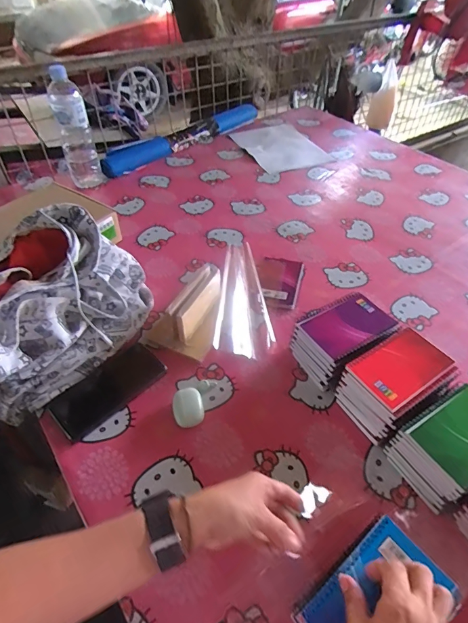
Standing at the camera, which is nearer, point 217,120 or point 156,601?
point 156,601

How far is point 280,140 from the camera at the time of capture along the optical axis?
119.8 centimetres

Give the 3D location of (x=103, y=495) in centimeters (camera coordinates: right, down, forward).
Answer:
(-16.2, 22.9, 48.8)

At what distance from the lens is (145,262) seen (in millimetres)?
789

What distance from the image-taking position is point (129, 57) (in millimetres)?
1070

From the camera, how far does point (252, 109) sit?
52.07 inches

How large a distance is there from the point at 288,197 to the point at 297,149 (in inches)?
11.21

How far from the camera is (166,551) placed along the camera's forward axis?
339 millimetres

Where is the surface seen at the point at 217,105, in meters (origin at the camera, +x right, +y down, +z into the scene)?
(-0.055, -0.673, 1.258)

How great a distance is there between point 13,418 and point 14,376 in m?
0.067

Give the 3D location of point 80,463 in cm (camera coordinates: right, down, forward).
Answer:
(-20.0, 19.8, 51.2)

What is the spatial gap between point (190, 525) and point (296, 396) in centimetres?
26.8

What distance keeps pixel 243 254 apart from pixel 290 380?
0.305m

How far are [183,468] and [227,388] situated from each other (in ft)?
0.432

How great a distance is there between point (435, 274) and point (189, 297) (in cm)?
50.2

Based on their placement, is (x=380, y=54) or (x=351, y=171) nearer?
(x=351, y=171)

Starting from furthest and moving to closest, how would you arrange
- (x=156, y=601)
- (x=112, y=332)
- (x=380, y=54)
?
(x=380, y=54), (x=112, y=332), (x=156, y=601)

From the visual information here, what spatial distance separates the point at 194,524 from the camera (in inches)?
14.07

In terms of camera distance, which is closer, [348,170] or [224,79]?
[348,170]

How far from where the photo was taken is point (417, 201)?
0.969m

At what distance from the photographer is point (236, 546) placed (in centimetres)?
43.5

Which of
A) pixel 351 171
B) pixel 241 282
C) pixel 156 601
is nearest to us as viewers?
pixel 156 601

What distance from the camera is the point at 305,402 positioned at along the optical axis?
57.3cm
